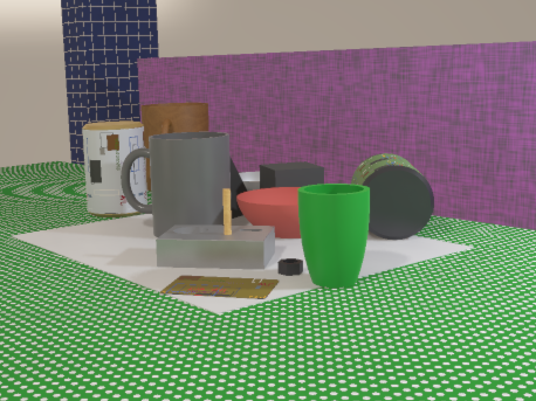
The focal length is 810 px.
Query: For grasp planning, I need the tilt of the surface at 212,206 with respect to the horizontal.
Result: roughly 90°
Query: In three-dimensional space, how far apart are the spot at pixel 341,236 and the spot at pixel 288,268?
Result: roughly 7.1 centimeters
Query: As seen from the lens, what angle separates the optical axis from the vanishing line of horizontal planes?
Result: roughly 10°
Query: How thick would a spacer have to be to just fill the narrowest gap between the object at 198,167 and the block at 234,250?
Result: roughly 4.3 centimeters
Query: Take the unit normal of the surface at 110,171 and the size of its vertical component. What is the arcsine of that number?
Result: roughly 0°
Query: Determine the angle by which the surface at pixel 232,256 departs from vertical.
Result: roughly 0°
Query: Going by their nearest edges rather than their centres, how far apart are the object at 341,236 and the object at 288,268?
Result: roughly 1.3 centimeters
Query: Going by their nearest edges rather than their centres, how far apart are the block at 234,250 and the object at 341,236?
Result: roughly 4.5 centimeters
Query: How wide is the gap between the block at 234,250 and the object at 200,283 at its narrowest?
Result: roughly 2.8 centimeters
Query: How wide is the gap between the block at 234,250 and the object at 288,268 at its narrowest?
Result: roughly 1.5 centimeters
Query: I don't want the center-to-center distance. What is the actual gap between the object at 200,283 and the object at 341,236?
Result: roughly 2.5 centimeters
